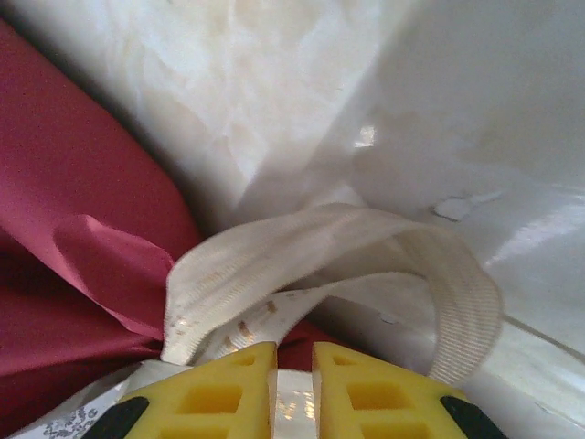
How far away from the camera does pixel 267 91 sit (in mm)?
92

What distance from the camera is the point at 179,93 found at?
108 millimetres

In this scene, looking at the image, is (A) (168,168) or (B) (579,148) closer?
(B) (579,148)

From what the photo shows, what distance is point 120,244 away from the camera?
0.104 meters

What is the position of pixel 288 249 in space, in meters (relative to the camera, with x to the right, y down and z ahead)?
(-0.001, 0.007, 0.097)

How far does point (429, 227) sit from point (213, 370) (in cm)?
6.2

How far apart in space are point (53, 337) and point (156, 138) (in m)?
0.071

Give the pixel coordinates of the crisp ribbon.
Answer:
[365,247]

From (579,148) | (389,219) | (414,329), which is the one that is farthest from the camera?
(414,329)

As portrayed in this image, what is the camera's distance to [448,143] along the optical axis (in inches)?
3.04

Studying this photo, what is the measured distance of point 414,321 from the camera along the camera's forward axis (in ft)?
0.388

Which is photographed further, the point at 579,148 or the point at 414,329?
the point at 414,329

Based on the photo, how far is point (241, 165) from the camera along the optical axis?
114 millimetres

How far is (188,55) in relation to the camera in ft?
0.319

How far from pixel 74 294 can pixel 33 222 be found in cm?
3.0

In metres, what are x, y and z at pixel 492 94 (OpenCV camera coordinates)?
(0.038, -0.024, 0.067)

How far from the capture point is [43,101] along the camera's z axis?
104 millimetres

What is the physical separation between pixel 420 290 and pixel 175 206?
0.082m
